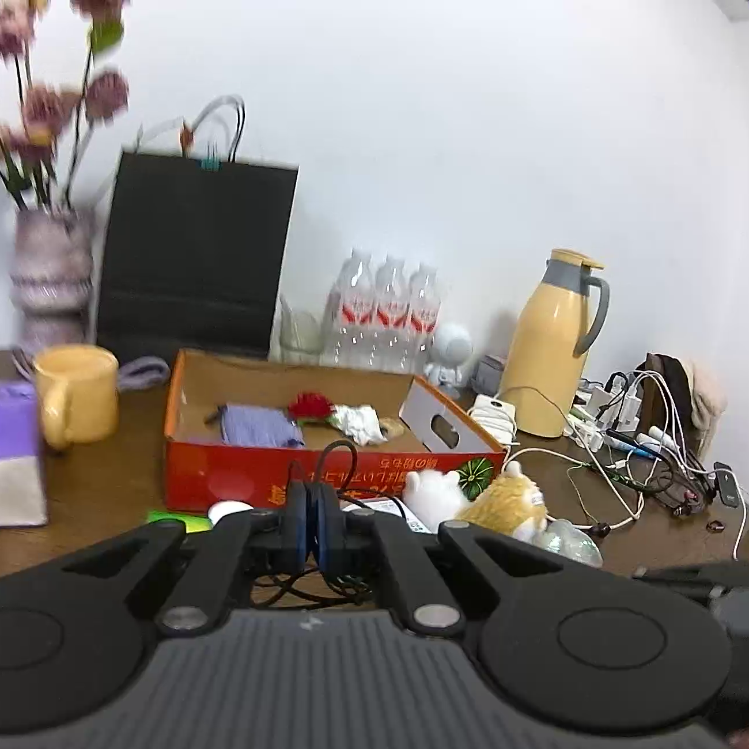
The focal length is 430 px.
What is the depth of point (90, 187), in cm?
56.1
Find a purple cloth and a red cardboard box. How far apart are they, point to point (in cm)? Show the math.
Purple cloth: at (257, 425), depth ≈ 49.9 cm
Red cardboard box: at (223, 479), depth ≈ 33.5 cm
Gap in the image plane ≈ 2.9 cm
Depth gap = 49.9 - 33.5 = 16.4 cm
Total distance = √(gap in the image plane² + depth gap²) = √(2.9² + 16.4²) = 16.7 cm
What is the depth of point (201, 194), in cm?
51.9
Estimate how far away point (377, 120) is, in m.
0.615
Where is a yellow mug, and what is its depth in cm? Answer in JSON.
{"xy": [79, 395], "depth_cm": 38.4}
